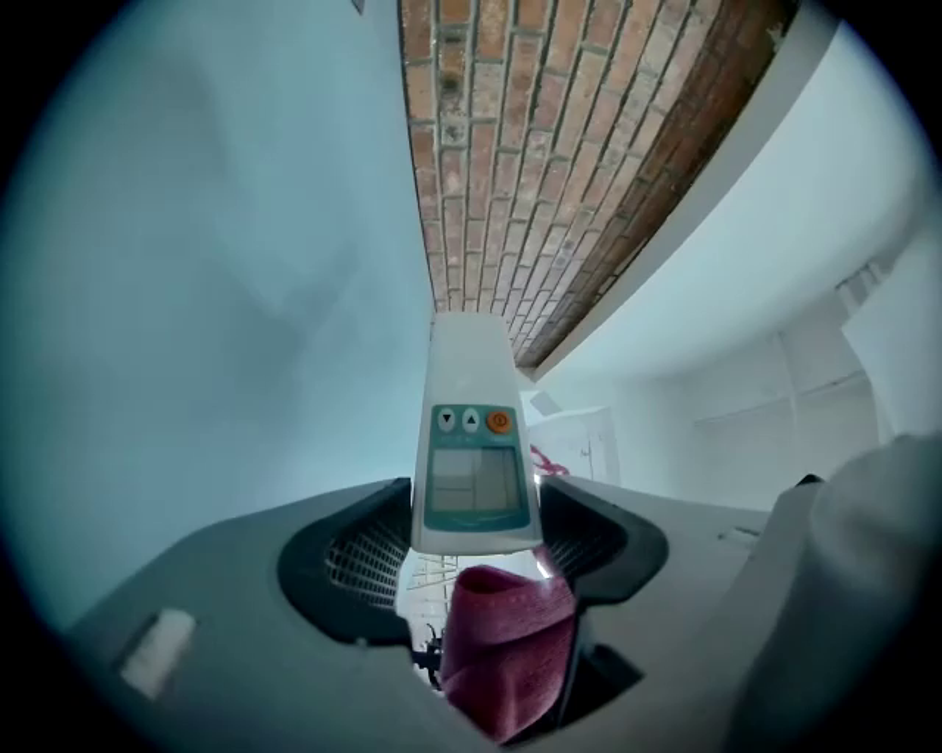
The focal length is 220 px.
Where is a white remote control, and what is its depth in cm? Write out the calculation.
Position in the image: (471, 440)
Endpoints: (420, 433), (524, 433)
Apparent size = 524 - 420 = 104 px
Physical size ≈ 4.6 cm
Distance = focal length * physical size / apparent size = 220 * 4.6 / 104 = 9.7 cm
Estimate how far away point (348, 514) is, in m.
0.053
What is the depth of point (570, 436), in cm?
389.8
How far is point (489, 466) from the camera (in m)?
0.087
